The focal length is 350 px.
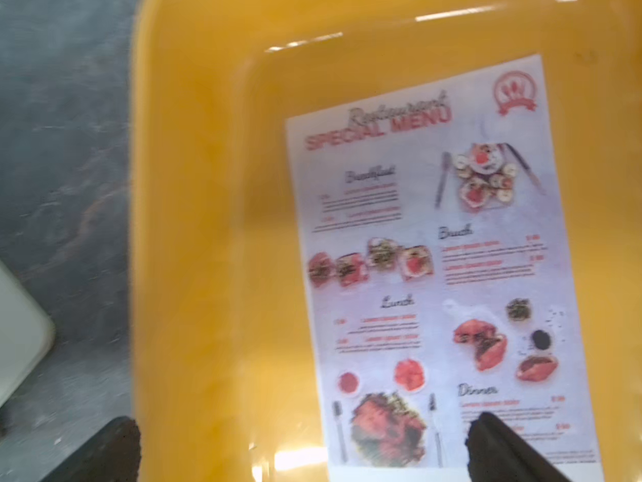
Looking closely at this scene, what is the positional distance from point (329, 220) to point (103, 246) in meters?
0.167

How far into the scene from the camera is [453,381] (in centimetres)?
19.1

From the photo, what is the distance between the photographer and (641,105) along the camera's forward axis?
0.572 ft

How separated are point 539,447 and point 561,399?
26 mm

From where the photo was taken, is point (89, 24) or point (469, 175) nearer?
point (469, 175)

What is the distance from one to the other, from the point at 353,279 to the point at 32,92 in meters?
0.283

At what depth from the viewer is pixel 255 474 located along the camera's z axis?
21.1 cm

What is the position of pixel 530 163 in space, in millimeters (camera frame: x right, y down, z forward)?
(110, -38, 189)

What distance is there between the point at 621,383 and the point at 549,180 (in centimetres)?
9.9

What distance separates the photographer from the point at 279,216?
215 mm

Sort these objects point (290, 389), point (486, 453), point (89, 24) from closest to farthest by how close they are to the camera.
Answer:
point (486, 453)
point (290, 389)
point (89, 24)

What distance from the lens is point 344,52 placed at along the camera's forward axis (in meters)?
0.210

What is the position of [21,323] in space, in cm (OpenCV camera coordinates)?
(-22.6, 5.8, 24.5)

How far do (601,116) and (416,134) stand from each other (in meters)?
0.088

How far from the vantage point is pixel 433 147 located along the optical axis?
19.8 centimetres

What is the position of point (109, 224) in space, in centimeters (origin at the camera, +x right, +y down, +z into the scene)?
(-15.4, -1.1, 24.2)

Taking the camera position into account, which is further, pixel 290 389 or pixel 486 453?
pixel 290 389

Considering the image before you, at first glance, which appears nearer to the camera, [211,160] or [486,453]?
[486,453]

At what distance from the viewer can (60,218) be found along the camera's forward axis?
25.0 cm

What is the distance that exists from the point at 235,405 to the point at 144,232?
115 mm

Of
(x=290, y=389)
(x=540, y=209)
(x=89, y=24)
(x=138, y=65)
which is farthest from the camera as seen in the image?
(x=89, y=24)

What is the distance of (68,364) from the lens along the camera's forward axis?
0.244 m

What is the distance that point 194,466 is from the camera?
17.7 centimetres
